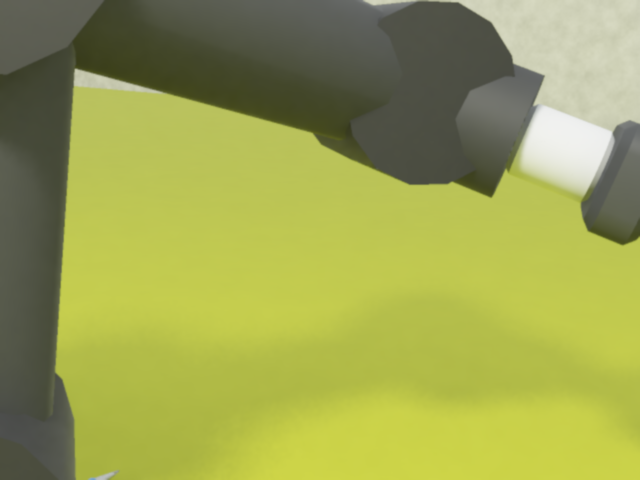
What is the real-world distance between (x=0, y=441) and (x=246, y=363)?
0.474 metres

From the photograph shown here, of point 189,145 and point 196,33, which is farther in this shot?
point 189,145

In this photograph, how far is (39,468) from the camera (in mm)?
304

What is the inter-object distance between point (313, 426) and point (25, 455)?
0.364 meters

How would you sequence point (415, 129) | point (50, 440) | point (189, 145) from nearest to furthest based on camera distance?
point (50, 440) < point (415, 129) < point (189, 145)

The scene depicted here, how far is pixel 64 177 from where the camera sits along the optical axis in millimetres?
328

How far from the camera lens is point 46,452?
31.6 cm

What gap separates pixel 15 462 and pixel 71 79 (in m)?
0.138

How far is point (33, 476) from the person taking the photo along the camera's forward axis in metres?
0.304

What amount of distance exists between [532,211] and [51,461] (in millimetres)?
1349

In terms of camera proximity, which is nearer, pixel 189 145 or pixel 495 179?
pixel 495 179

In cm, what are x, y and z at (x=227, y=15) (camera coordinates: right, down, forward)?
(-3.7, -8.9, 34.6)

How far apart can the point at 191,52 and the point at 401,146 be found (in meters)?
0.130

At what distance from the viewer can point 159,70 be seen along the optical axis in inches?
13.65

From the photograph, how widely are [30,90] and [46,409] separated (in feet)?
0.408

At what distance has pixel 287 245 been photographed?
1.228 meters

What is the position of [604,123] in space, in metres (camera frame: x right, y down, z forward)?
(1.070, -0.438, 3.285)

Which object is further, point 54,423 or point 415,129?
point 415,129

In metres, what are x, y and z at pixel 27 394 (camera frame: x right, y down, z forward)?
(-0.109, 0.057, 0.324)

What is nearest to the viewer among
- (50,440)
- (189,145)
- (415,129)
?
(50,440)

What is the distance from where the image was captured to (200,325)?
0.867m

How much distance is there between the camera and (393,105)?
42.7cm

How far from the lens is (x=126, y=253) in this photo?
1147mm
